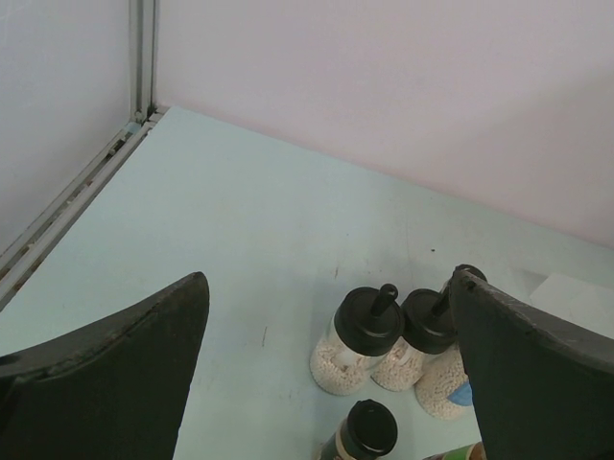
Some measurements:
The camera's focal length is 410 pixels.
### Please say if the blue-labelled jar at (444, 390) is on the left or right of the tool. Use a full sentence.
To center on the blue-labelled jar at (444, 390), the arm must translate right.

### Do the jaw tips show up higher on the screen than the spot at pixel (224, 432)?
Yes.

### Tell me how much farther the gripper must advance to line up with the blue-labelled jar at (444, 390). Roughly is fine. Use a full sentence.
For the fingertips to be even with the blue-labelled jar at (444, 390), the arm must advance 6cm.

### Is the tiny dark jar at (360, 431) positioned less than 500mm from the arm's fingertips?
yes

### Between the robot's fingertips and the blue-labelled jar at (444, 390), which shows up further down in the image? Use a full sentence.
The blue-labelled jar at (444, 390) is further down in the image.

